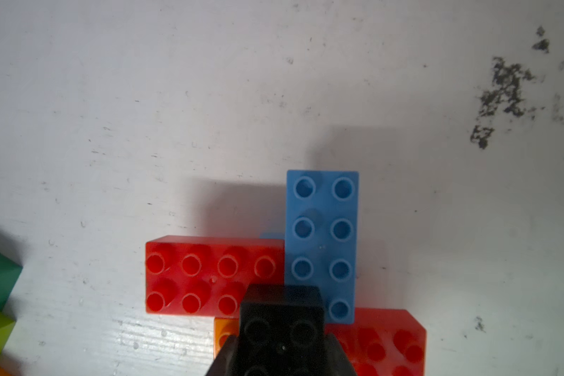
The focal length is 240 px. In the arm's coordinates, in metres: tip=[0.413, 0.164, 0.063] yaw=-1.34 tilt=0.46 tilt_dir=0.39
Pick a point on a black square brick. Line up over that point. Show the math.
Black square brick: at (282, 331)
Going straight down, the gripper lands at: (281, 346)
Error right in the image ≈ 0.001 m
Error up in the image ≈ 0.012 m
Image right, in the arm's axes = (cos(yaw), sin(yaw)) = (cos(-1.34), sin(-1.34)) = (0.229, -0.973)
Image up, in the arm's axes = (-sin(yaw), cos(yaw)) = (0.973, 0.229)
Move = error right · image right + error up · image up = 0.001 · (0.229, -0.973) + 0.012 · (0.973, 0.229) = (0.012, 0.002) m
Target = tip + move = (0.413, 0.164) + (0.012, 0.002) = (0.425, 0.166) m
Distance to move = √(0.012² + 0.002²) = 0.012 m
Lined up before moving (within 0.02 m)? 0.012 < 0.02, so yes
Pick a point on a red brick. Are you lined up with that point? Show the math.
Red brick: at (214, 274)
Going straight down, the gripper lands at: (281, 346)
Error right in the image ≈ -0.033 m
Error up in the image ≈ 0.023 m
Image right, in the arm's axes = (cos(yaw), sin(yaw)) = (cos(-1.34), sin(-1.34)) = (0.229, -0.973)
Image up, in the arm's axes = (-sin(yaw), cos(yaw)) = (0.973, 0.229)
Move = error right · image right + error up · image up = -0.033 · (0.229, -0.973) + 0.023 · (0.973, 0.229) = (0.015, 0.037) m
Target = tip + move = (0.413, 0.164) + (0.015, 0.037) = (0.428, 0.201) m
Distance to move = √(0.015² + 0.037²) = 0.040 m
Lined up (within 0.02 m)? 0.040 ≥ 0.02, so no
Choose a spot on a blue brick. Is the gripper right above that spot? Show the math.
Blue brick: at (323, 239)
Going straight down, the gripper lands at: (281, 346)
Error right in the image ≈ 0.016 m
Error up in the image ≈ 0.039 m
Image right, in the arm's axes = (cos(yaw), sin(yaw)) = (cos(-1.34), sin(-1.34)) = (0.229, -0.973)
Image up, in the arm's axes = (-sin(yaw), cos(yaw)) = (0.973, 0.229)
Move = error right · image right + error up · image up = 0.016 · (0.229, -0.973) + 0.039 · (0.973, 0.229) = (0.042, -0.007) m
Target = tip + move = (0.413, 0.164) + (0.042, -0.007) = (0.455, 0.157) m
Distance to move = √(0.042² + (-0.007)²) = 0.043 m
Lined up (within 0.02 m)? 0.043 ≥ 0.02, so no
